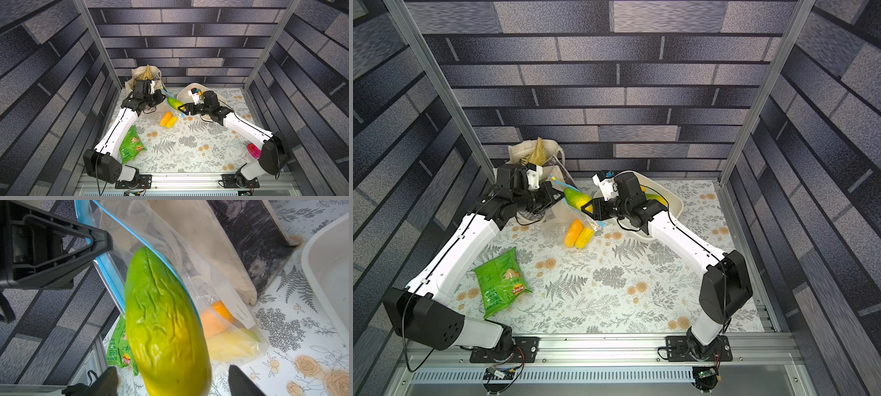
How far is the wrinkled green-yellow mango at [162, 317] displaced sideways from the gripper fingers? I need it in centimeters.
0.6 cm left
how far forward along the gripper's axis is the wrinkled green-yellow mango at [162, 317] relative to the finger tips
I need it in centimeters.
1.6 cm
